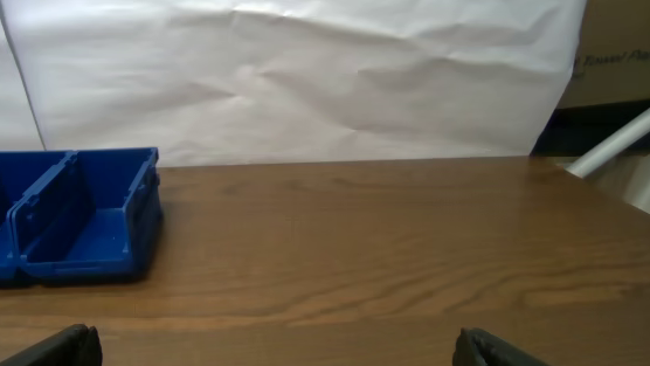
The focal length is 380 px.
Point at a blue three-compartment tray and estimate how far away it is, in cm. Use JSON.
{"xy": [27, 218], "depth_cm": 34.0}
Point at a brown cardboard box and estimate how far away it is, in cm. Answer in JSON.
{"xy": [614, 78], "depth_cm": 62.2}
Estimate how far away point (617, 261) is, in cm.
40.8
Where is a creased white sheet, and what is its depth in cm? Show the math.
Position in the image: (240, 80)
Edges: (27, 81), (566, 81)
Size in the image = 566 - 27 = 539 px
Physical size ~ 80.6 cm
Depth = focal length * physical size / size in the image = 380 * 80.6 / 539 = 56.8 cm
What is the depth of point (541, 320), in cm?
33.1
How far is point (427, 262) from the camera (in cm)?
40.1
